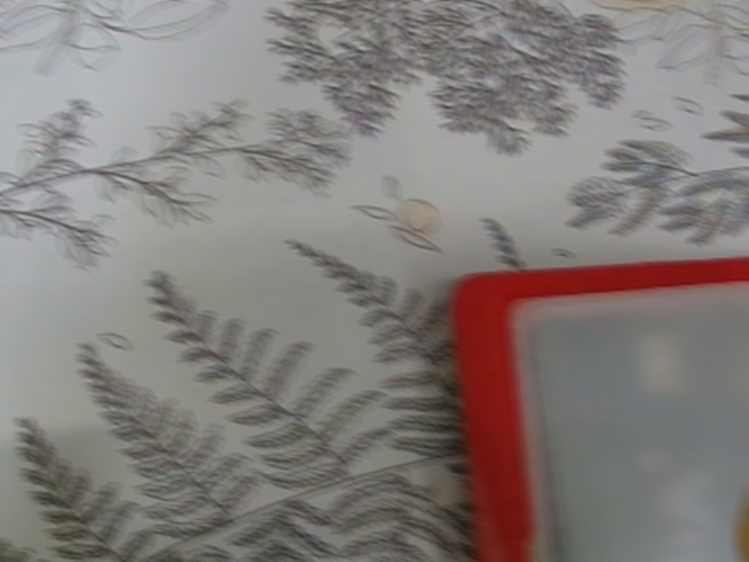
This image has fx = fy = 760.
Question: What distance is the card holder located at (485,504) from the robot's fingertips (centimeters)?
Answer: approximately 6.2 cm

